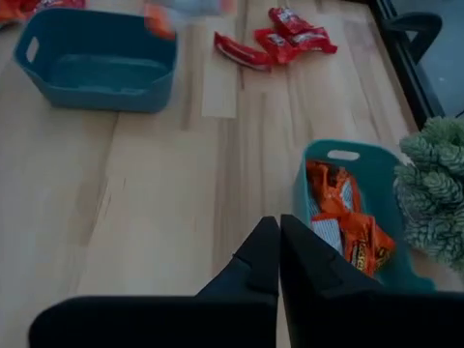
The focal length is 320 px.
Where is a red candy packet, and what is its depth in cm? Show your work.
Position in the image: (312, 40)
Edge pixels: (290, 36), (330, 41)
Size in pixels = √((330 - 290)² + (41 - 36)²) = 40 px
Actual size ≈ 6.2 cm
Distance = focal length · actual size / size in pixels = 320 · 6.2 / 40 = 49.6 cm
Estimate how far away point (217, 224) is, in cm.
30.6
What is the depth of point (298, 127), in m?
0.39
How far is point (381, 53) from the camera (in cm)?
50.1
